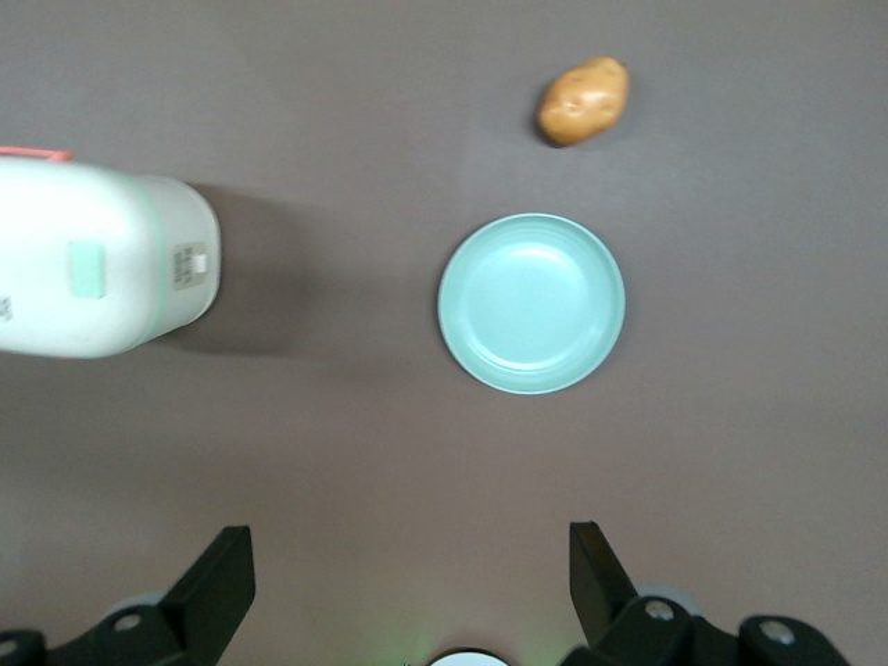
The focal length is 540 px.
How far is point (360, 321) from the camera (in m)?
0.609
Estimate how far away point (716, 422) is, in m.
0.620
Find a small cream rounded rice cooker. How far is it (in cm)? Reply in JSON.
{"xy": [108, 253], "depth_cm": 42.1}
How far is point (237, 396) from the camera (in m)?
0.633
